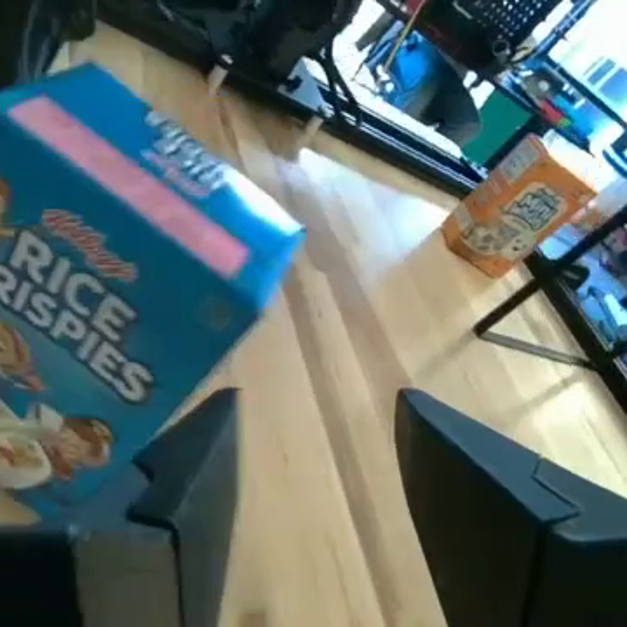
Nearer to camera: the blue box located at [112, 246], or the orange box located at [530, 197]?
the blue box
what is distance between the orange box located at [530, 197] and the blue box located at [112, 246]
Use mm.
~489mm
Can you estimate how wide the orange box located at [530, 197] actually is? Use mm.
~76mm
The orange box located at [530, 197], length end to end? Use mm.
~117mm
